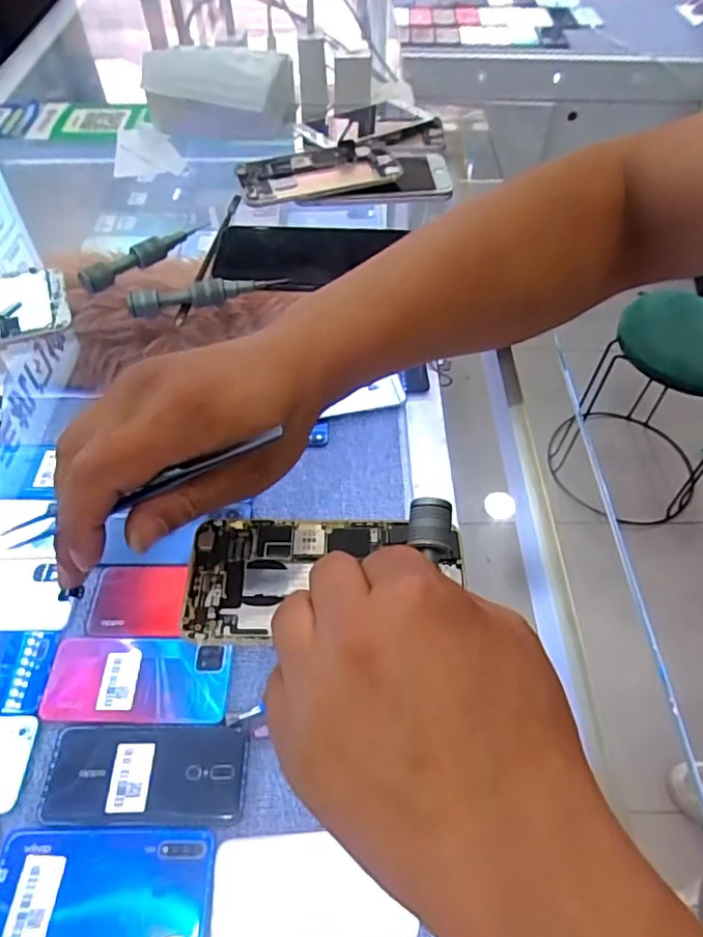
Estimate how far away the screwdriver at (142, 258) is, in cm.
45.5
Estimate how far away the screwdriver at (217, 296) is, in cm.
43.0
